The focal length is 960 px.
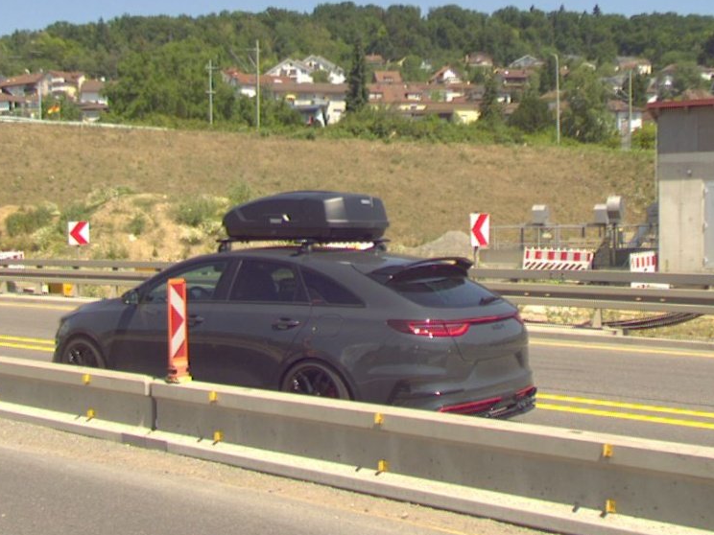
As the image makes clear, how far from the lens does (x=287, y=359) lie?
697 centimetres

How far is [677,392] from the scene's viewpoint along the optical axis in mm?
9033

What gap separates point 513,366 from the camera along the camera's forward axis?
6156 millimetres

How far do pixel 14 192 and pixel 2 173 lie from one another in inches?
93.7

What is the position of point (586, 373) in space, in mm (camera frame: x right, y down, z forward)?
(1547, 693, 6650)

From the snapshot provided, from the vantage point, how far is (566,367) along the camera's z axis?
6.45 m

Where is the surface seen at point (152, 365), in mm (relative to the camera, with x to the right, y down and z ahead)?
(-1706, 793, 7874)

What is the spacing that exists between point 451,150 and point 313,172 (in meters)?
13.3

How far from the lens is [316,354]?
683 cm

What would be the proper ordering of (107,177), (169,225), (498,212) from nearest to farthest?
(169,225)
(107,177)
(498,212)

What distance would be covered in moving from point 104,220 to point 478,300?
35.2 meters

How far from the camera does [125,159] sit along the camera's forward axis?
60.1m

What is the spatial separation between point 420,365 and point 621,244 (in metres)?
24.3

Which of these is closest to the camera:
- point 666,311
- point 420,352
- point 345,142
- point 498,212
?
point 420,352

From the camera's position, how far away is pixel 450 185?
6822 centimetres

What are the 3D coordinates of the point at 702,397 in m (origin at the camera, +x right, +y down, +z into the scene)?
(3.06, 1.12, 8.81)

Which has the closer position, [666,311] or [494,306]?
[494,306]

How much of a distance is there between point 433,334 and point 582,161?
7139 centimetres

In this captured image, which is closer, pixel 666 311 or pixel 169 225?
pixel 666 311

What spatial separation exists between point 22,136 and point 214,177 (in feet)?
40.9

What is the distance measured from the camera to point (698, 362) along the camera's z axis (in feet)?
36.3

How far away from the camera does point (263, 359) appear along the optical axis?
7054mm

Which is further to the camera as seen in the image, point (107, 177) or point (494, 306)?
point (107, 177)
